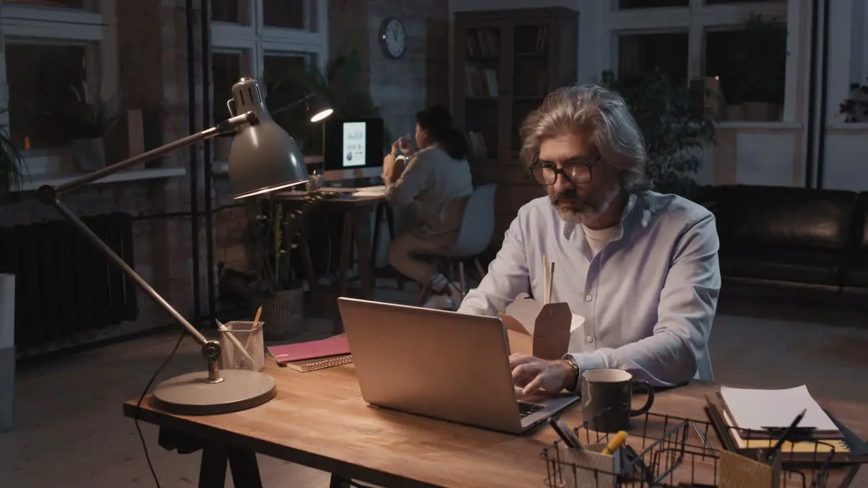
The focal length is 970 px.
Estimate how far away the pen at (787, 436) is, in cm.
138.8
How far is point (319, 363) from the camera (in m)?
2.086
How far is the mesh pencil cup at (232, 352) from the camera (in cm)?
198.8
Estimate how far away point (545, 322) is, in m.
1.843
